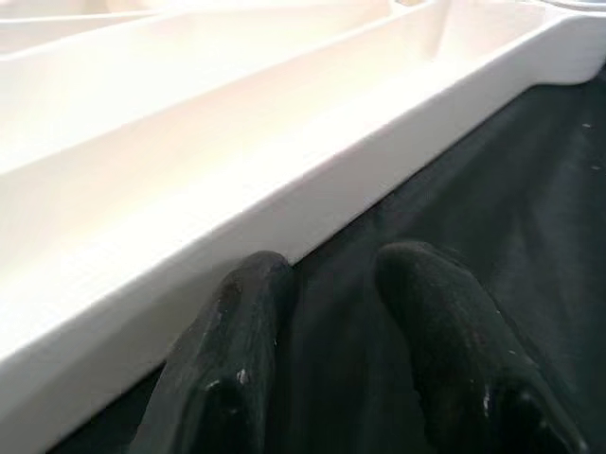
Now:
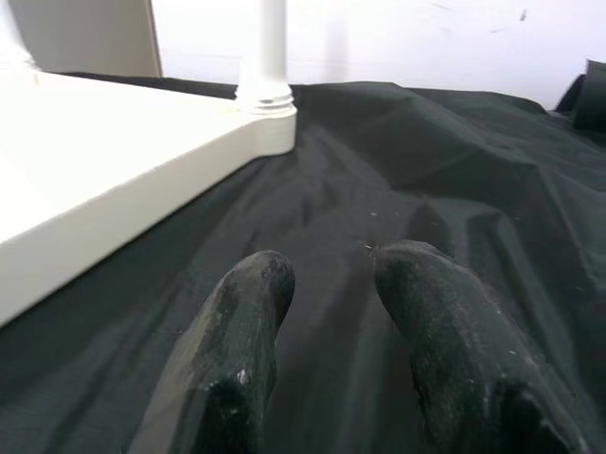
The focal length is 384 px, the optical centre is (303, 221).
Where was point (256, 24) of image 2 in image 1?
out of view
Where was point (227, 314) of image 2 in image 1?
on the gripper
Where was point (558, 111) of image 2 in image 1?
out of view
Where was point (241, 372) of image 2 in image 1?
on the gripper
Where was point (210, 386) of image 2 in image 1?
on the gripper
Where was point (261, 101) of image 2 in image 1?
out of view
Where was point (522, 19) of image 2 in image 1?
out of view
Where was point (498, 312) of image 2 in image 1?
on the gripper
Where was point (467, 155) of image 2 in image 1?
out of view
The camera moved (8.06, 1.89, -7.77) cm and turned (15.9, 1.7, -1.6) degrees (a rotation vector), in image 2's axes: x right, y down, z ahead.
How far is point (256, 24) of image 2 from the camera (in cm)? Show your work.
In image 1: out of view, so can't triangulate
Depth by eye ≈ 30.0 cm
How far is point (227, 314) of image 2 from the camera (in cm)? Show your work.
In image 1: it moves with the camera, so can't triangulate
Depth by eye ≈ 6.8 cm
